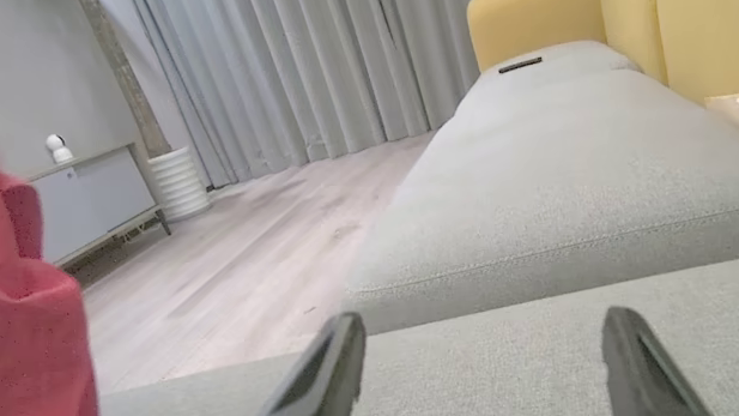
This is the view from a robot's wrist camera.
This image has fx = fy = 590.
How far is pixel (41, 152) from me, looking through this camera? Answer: 3.2 m
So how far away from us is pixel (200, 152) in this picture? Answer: 4.4 m
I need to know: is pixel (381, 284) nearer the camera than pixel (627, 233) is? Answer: no
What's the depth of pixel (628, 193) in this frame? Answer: 0.6 m
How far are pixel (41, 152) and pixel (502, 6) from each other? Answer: 2.3 m
